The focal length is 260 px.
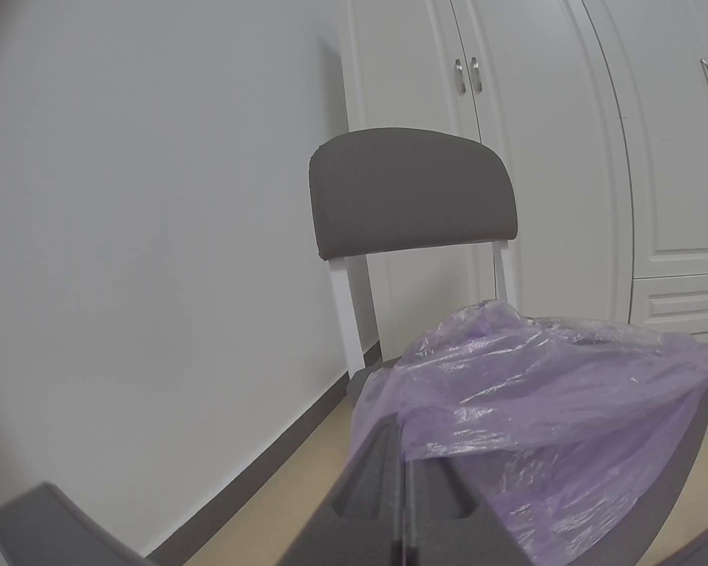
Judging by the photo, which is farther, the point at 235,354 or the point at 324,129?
the point at 324,129

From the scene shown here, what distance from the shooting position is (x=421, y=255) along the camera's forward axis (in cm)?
74.2

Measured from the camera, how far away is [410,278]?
783 millimetres

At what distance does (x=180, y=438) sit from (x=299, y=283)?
564mm

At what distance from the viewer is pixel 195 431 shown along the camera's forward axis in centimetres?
52.6

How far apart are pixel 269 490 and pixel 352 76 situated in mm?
1288

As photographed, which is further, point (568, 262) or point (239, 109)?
point (239, 109)

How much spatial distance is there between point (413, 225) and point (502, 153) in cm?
42.7

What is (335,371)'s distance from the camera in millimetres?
1002

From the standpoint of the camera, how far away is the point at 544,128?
1.625 ft

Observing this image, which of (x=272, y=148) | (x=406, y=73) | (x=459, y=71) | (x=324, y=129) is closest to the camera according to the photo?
(x=459, y=71)

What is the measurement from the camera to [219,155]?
0.628m

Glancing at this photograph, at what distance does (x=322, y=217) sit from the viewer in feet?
1.164

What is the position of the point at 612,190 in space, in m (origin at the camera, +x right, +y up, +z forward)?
(0.643, 0.247, 0.437)

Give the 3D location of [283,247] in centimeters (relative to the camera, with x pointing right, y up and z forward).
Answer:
(-22.4, 11.1, 82.8)

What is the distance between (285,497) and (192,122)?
3.266 feet

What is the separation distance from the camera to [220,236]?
25.23 inches

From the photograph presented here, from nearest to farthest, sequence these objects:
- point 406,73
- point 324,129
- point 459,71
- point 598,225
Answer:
point 598,225, point 459,71, point 406,73, point 324,129

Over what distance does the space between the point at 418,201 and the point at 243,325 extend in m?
0.552

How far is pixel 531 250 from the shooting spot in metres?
0.588

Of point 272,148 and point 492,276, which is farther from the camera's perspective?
point 272,148

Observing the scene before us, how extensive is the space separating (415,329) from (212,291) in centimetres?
59.3

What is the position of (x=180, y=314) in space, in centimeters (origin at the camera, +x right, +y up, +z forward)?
(-39.3, -6.8, 54.1)
